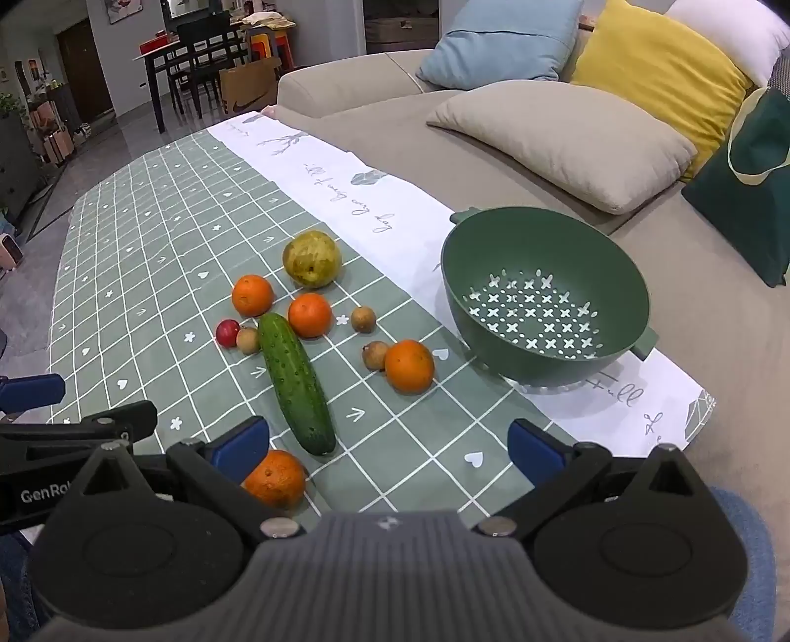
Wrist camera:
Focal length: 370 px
Prompt: gripper aperture needed for the cucumber, in centimeters? Round it. Tell me briefly.
Response: Maybe 4 cm.

Prompt: Pick the farther one: the small red fruit or the cucumber. Tell me briefly.
Response: That's the small red fruit.

